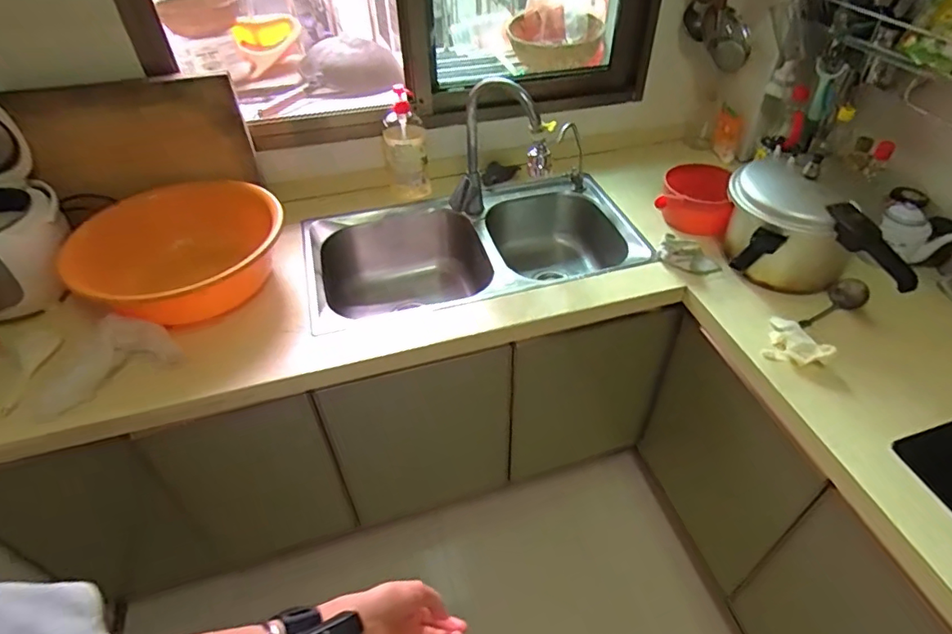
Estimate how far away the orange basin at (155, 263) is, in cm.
102.6
